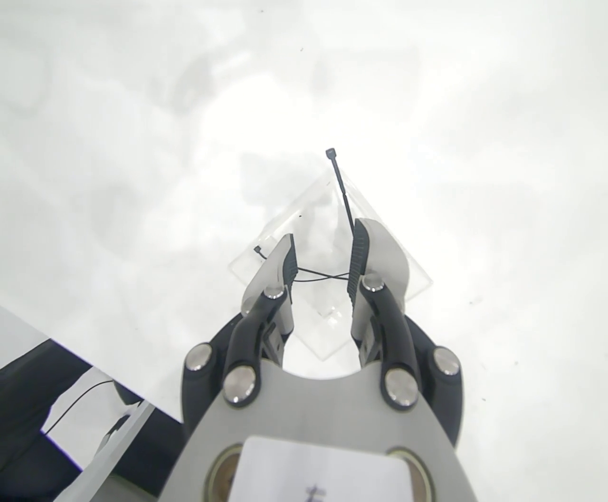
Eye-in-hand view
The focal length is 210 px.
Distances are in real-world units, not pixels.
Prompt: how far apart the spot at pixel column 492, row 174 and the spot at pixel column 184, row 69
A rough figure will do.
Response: It comes to 23 centimeters.

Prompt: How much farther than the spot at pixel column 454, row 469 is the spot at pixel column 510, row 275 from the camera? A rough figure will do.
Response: Just about 13 centimeters.

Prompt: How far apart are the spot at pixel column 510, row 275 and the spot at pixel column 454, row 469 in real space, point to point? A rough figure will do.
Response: Approximately 18 centimeters.

